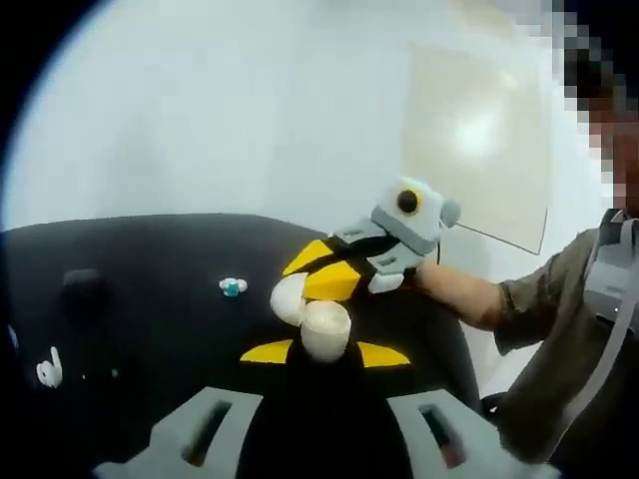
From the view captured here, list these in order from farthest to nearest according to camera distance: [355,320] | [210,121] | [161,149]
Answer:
1. [210,121]
2. [161,149]
3. [355,320]

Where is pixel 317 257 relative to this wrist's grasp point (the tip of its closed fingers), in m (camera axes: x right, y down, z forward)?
(-0.004, -0.041, 0.043)

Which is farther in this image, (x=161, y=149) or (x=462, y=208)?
(x=462, y=208)

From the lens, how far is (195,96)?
402 millimetres

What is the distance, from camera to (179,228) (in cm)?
36.9

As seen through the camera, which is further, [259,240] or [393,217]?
[259,240]

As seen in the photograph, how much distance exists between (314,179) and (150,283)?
2.171 ft

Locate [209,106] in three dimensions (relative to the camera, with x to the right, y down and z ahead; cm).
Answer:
(-34.9, -42.0, 46.2)

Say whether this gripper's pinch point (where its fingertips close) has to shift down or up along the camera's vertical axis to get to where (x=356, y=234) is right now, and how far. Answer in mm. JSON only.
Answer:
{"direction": "up", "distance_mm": 62}

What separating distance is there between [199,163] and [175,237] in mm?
335

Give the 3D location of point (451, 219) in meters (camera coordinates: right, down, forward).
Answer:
(0.131, -0.027, 0.189)

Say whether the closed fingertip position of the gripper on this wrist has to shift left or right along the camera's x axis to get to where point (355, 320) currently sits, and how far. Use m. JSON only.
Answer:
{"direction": "right", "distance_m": 0.033}

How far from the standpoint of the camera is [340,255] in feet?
0.598

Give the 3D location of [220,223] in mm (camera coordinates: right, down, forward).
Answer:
(-278, -60, 510)

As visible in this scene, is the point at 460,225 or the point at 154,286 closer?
the point at 154,286

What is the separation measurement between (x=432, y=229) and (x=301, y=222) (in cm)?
62.7

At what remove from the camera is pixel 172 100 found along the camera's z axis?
34.6cm

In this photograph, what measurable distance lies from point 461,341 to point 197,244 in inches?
15.62

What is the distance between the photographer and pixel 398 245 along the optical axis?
205mm

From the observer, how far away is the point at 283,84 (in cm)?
67.2

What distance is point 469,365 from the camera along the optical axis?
13.8cm

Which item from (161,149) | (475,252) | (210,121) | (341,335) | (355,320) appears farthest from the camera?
(475,252)

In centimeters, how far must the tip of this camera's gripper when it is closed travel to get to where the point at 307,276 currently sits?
3.9

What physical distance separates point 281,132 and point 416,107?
0.535m

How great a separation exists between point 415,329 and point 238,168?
28.17 inches

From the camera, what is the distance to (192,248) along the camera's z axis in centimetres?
28.0

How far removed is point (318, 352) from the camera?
10.5 cm
